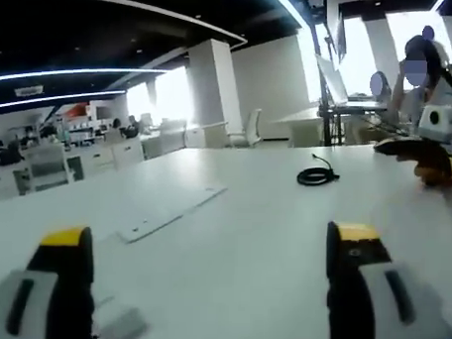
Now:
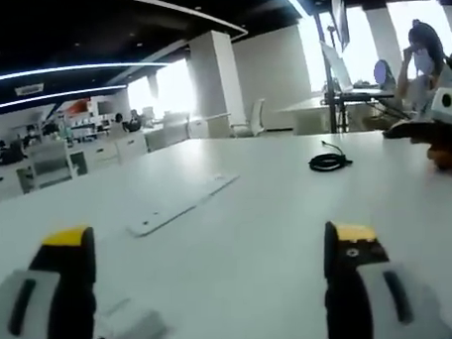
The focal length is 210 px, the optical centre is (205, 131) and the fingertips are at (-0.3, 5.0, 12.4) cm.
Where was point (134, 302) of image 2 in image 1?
[118, 300]
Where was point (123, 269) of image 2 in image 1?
[114, 270]
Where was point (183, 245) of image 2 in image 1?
[170, 251]
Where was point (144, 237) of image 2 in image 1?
[133, 243]
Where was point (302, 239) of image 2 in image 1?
[292, 249]
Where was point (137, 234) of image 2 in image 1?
[127, 240]
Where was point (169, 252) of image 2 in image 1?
[156, 257]
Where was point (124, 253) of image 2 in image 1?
[117, 256]
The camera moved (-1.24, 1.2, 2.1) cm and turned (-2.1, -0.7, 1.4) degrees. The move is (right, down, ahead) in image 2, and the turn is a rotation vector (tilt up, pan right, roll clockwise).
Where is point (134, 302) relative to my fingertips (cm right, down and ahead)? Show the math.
Match in image 1: (118, 300)
Lens distortion: too large to triangulate
Depth: about 15.9 cm
Right of the camera: about -7.6 cm
Down from the camera: about 18.4 cm
Offset = (right, down, depth) - fingertips = (-7.6, 18.4, 15.9) - (-0.3, 5.0, 12.4) = (-7.3, 13.4, 3.5) cm
Between the fingers? no
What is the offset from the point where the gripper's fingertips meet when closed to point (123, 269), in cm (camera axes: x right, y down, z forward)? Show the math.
Match in image 1: (114, 270)
Lens distortion: too large to triangulate
Depth: about 21.9 cm
Right of the camera: about -10.9 cm
Down from the camera: about 18.3 cm
Offset = (right, down, depth) - fingertips = (-10.9, 18.3, 21.9) - (-0.3, 5.0, 12.4) = (-10.6, 13.3, 9.5) cm
Between the fingers? no
